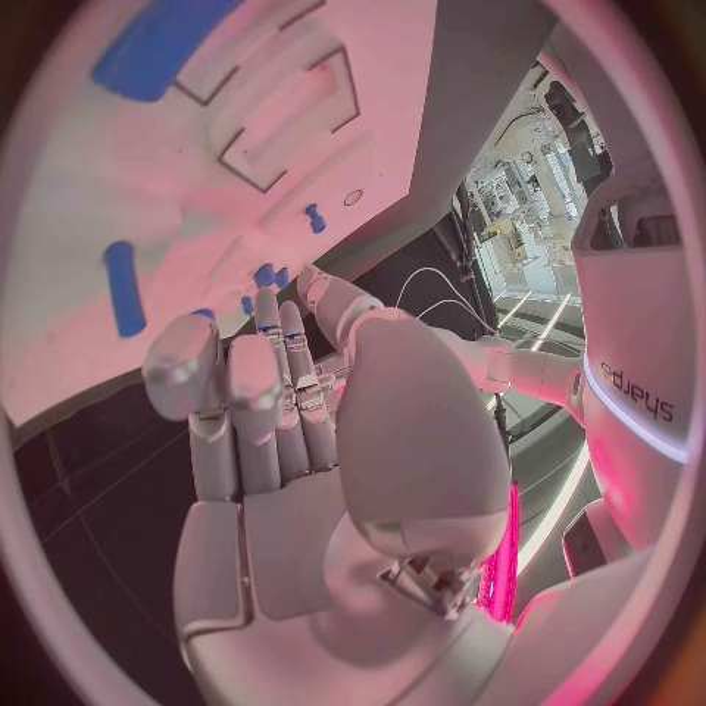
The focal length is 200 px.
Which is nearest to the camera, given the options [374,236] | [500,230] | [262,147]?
[262,147]

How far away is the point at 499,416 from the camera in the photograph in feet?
1.814

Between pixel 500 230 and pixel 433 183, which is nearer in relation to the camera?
pixel 433 183

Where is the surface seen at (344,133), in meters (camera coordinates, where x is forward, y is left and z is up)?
(0.107, 0.001, 0.123)

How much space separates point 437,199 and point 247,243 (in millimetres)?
403

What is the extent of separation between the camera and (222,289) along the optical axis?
20.0 centimetres

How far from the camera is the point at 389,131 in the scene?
124 mm

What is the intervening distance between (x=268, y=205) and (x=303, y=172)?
3.5 cm

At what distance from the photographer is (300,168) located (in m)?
0.118

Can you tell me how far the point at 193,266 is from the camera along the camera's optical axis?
0.134 m

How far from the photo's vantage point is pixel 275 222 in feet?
0.525

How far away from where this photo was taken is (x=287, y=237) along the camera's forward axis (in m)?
0.193

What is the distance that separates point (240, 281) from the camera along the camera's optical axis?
212 millimetres

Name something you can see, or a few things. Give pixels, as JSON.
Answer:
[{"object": "board", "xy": [177, 193]}, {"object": "blue bar", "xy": [122, 287]}]

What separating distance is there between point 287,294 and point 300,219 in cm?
21.0

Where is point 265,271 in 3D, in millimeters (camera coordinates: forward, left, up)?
(207, 92, 73)

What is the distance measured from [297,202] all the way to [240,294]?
143mm

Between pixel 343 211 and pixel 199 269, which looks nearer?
pixel 199 269
